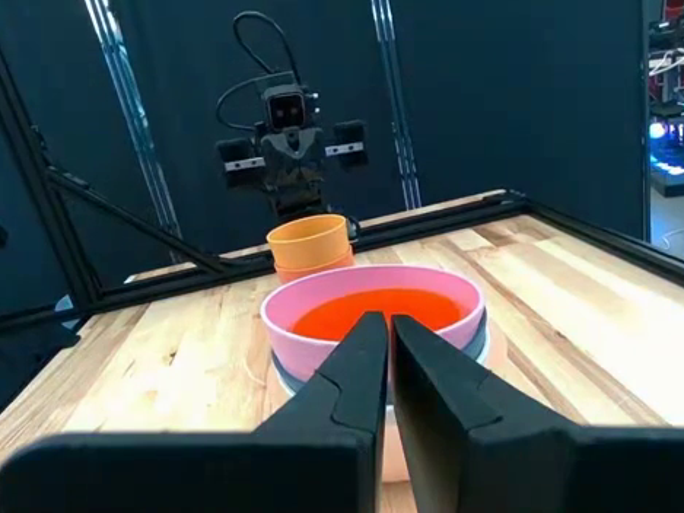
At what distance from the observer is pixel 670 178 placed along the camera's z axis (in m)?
3.10

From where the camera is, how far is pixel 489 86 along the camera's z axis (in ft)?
4.50

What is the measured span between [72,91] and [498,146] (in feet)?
3.91

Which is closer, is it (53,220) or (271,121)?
(271,121)

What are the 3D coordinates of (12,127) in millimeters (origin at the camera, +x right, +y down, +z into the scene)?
(-478, -187, 680)

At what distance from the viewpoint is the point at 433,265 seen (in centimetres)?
65.8

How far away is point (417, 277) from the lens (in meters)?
0.37

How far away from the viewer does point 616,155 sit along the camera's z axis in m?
1.47

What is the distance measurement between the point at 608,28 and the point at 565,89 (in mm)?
209

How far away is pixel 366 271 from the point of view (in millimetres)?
383

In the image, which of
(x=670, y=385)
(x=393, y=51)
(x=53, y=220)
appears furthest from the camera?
(x=393, y=51)

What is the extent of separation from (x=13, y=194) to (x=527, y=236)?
1.32 metres

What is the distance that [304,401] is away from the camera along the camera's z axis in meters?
0.07

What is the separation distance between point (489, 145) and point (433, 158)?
0.17 m

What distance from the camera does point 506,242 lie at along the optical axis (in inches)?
26.96

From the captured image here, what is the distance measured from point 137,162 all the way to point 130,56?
27.0 cm

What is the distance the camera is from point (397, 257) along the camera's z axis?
724 millimetres

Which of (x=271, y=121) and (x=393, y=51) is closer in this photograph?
(x=271, y=121)

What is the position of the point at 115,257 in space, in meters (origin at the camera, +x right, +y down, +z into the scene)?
(-0.518, 0.002, 1.081)

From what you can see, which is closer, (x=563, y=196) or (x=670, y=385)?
(x=670, y=385)

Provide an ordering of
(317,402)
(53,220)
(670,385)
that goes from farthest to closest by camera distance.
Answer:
(53,220), (670,385), (317,402)

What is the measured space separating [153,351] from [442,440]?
0.58 m

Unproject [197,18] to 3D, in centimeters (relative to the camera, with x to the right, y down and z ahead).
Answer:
(-37.3, -61.7, 121.9)
